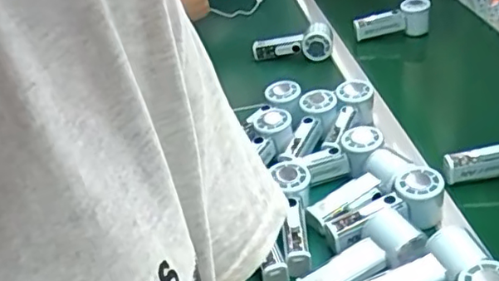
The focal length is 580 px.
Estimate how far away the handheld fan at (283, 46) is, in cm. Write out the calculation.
Opposite edges: (253, 43), (333, 43)
Physical span ≈ 15.4 cm
Span in the image = 333 − 253 = 80 px
Distance from the camera = focal length × physical span / span in the image = 580 × 15.4 / 80 = 111.7 cm
